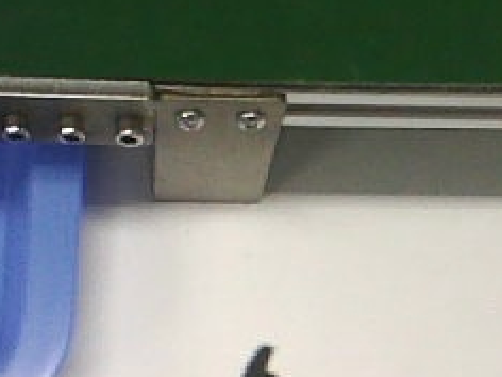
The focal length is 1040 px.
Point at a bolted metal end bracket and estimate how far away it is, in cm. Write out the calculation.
Location: (215, 133)
Edges: (156, 144), (275, 144)
Size in pixels = 275 − 156 = 119 px
Actual size ≈ 3.3 cm
Depth = focal length × actual size ÷ size in pixels = 1040 × 3.3 ÷ 119 = 28.8 cm
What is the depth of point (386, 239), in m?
0.33
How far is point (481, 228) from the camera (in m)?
0.33
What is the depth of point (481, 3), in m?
0.27
